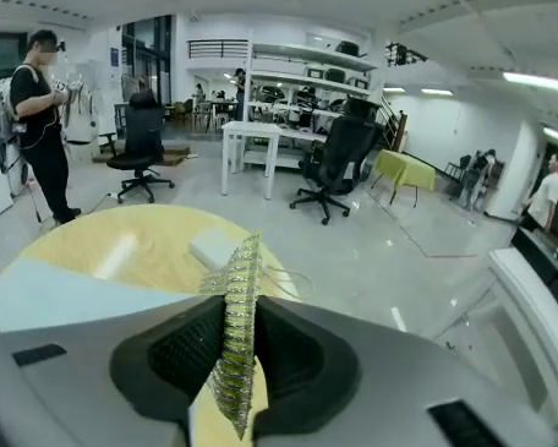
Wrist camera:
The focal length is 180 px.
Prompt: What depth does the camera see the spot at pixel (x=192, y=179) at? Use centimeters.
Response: I'd say 226.1 centimeters.

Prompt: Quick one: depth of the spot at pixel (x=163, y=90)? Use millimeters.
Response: Its depth is about 4019 millimeters.

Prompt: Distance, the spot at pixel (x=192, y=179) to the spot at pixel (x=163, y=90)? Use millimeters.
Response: Looks like 4473 millimeters.

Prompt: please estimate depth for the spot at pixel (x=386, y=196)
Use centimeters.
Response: Roughly 290.3 centimeters.

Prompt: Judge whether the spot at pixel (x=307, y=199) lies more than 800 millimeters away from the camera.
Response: Yep

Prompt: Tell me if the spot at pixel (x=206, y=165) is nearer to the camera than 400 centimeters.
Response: Yep

